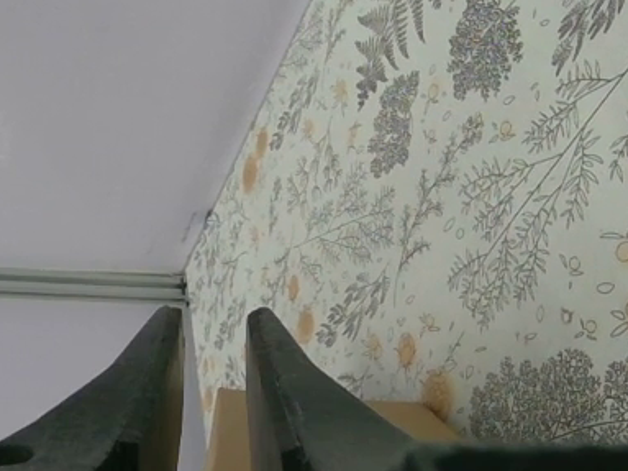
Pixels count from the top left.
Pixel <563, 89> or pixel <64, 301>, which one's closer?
pixel <563, 89>

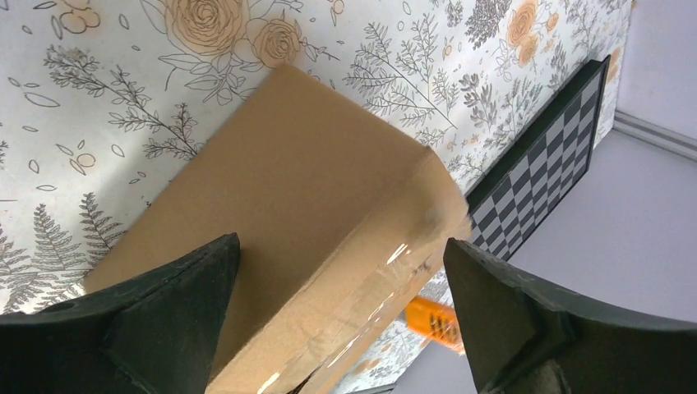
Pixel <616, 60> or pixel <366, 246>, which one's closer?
pixel <366, 246>

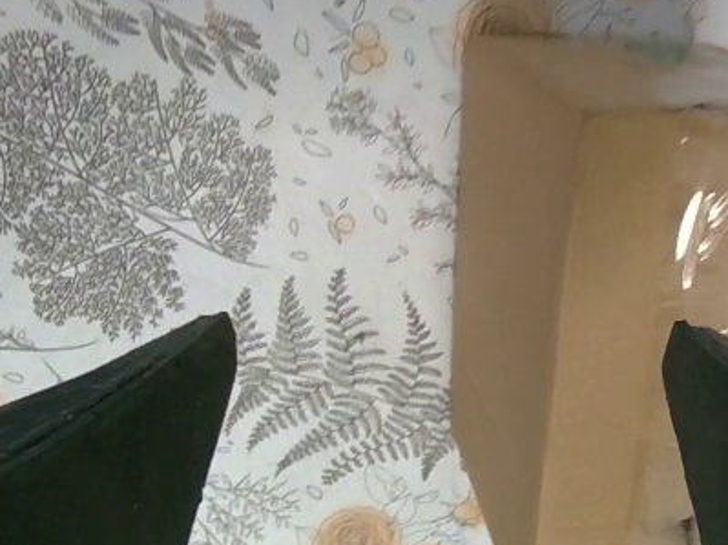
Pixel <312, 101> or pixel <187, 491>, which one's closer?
pixel <187, 491>

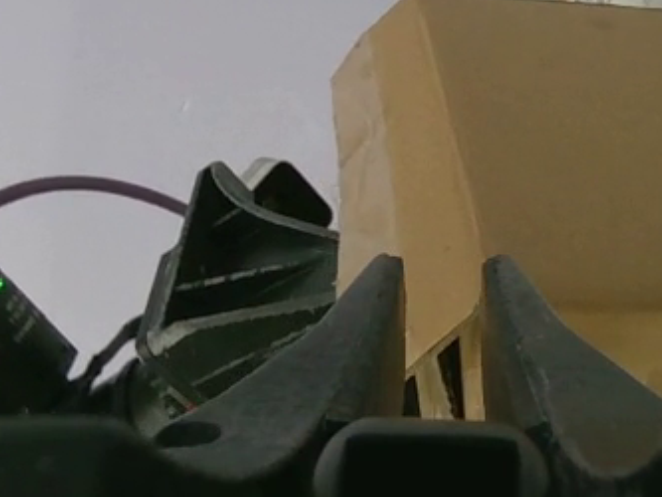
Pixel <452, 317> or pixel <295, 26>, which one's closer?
pixel <452, 317>

